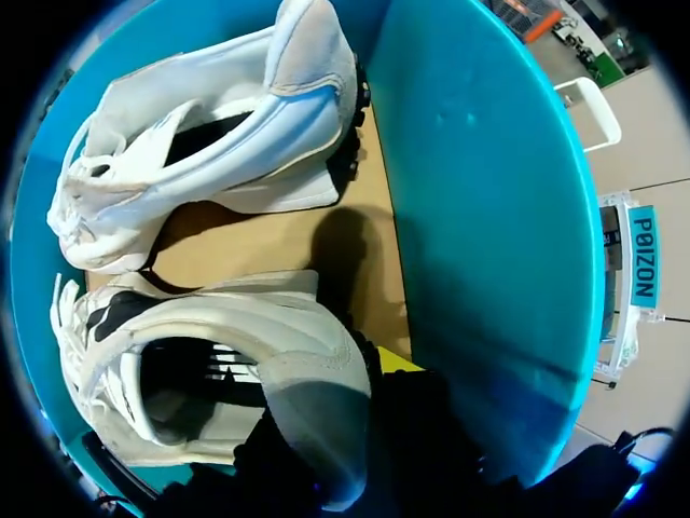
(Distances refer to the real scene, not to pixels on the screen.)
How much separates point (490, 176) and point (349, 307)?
0.123m

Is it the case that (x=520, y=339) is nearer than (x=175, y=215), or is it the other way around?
(x=520, y=339)

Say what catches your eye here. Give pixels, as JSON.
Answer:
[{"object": "shoe", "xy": [243, 324]}]

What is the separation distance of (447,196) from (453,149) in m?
0.021

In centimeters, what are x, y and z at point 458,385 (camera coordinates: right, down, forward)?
(5.2, 6.3, 9.9)

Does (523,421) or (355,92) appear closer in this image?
(523,421)

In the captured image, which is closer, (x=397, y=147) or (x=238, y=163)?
(x=238, y=163)

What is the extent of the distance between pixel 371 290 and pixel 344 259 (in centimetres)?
2.9

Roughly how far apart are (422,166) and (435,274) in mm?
57

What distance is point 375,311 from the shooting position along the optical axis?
16.1 centimetres

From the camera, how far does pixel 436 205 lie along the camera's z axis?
0.338 feet

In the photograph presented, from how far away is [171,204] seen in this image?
74 millimetres

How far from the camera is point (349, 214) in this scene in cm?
15.8

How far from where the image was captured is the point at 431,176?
101mm

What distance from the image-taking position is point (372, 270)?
0.160 metres

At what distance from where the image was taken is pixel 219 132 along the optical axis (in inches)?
4.02

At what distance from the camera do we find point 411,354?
165 mm

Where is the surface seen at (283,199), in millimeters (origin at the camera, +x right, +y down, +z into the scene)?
(-48, -41, 132)
